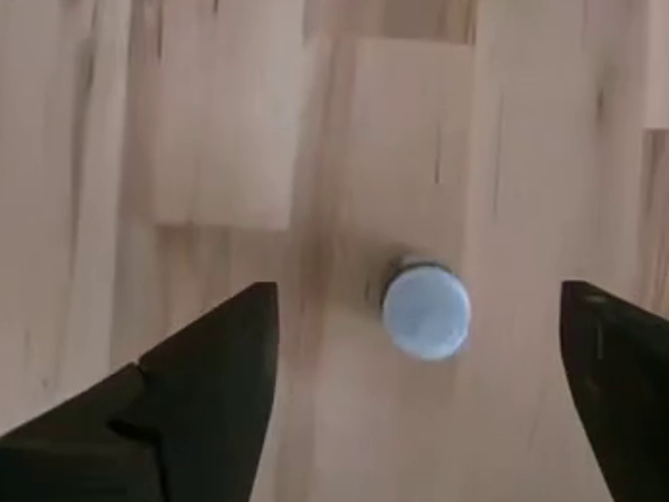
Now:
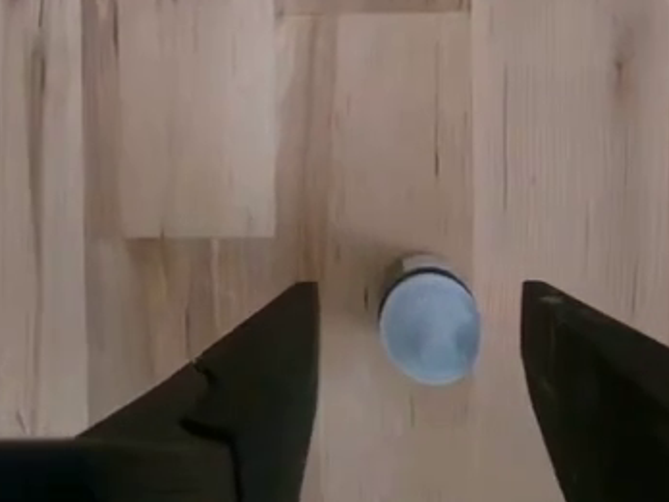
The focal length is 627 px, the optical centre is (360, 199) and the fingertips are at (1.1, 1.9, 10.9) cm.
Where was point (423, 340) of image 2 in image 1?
[420, 326]
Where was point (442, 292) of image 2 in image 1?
[439, 284]
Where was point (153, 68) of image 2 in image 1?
[190, 73]
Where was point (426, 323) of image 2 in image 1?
[424, 311]
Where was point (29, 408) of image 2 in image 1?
[54, 372]
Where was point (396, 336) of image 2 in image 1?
[396, 322]
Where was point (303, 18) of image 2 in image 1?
[327, 39]
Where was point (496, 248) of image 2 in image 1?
[485, 250]
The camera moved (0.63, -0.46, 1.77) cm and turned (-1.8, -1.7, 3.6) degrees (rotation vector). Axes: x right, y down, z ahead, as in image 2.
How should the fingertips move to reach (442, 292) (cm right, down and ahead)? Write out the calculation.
Same point in image 1: (439, 284)
Lens distortion: small
Corrected for the turn = (439, 284) rotated by (1.8, 1.7, -3.6) degrees = (462, 259)
Parallax in y = 259 − 292 = -33 px
Pixels from centre = 259 − 199 = 60 px
Depth = (focal length × move down − pixels from centre × move ahead) / parallax = (627 × (-0.46) − 60 × 1.77) / (-33) = (-288.42 − 106.2) / (-33) = -394.62 / (-33) = 12.0 cm
Right of the camera = (x − centre x) × depth / focal length = (442 − 360) × 12.0 / 627 = 1.6 cm
Down from the camera = (y − centre y) × depth / focal length = (292 − 199) × 12.0 / 627 = 1.8 cm
From the fingertips = (right, down, depth) − fingertips = (1.6, 1.8, 12.0) − (1.1, 1.9, 10.9) = (0.5, -0.1, 1.1) cm
Between the fingers? maybe
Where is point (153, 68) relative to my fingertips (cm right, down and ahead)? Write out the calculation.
Same point in image 1: (190, 73)
Lens distortion: small
Corrected for the turn = (190, 73) rotated by (1.8, 1.7, -3.6) degrees = (201, 64)
Parallax in x = 201 − 153 = 48 px
Pixels from centre = 201 − 360 = -159 px
Depth = (focal length × move right − pixels from centre × move ahead) / parallax = (627 × 0.63 − (-159) × 1.77) / 48 = (395.01 − (-281.43)) / 48 = 676.44 / 48 = 14.1 cm
Right of the camera = (x − centre x) × depth / focal length = (153 − 360) × 14.1 / 627 = -4.7 cm
Down from the camera = (y − centre y) × depth / focal length = (68 − 199) × 14.1 / 627 = -2.9 cm
From the fingertips = (right, down, depth) − fingertips = (-4.7, -2.9, 14.1) − (1.1, 1.9, 10.9) = (-5.8, -4.8, 3.2) cm
Between the fingers? no
